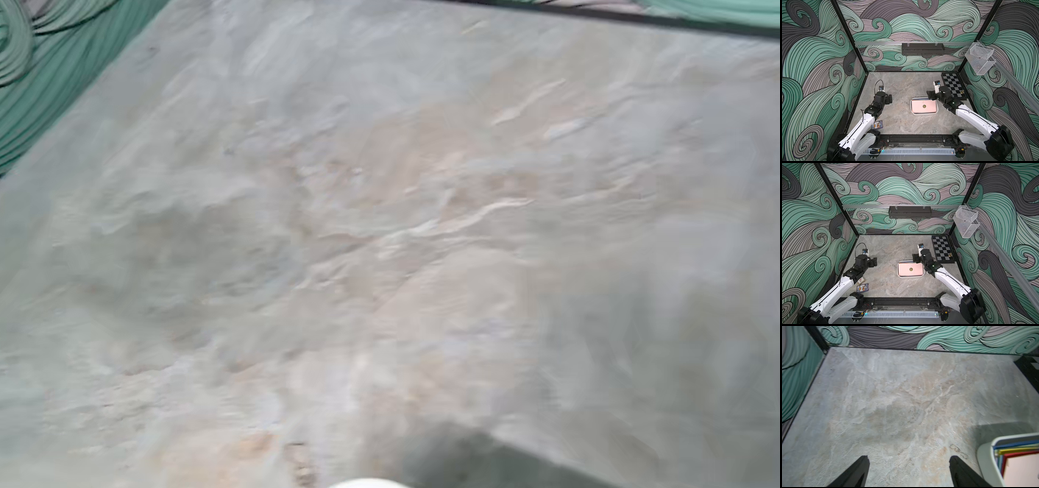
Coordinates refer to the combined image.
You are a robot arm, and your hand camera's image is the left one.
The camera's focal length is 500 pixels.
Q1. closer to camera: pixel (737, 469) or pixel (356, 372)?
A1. Pixel (737, 469)

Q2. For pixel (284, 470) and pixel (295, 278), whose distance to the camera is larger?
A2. Pixel (295, 278)

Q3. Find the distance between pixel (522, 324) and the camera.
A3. 12in

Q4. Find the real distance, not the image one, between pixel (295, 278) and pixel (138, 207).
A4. 8in

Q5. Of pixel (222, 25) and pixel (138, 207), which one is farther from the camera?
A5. Pixel (222, 25)

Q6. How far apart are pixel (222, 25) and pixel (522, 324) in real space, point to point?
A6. 20in

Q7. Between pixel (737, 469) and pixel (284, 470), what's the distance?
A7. 10in

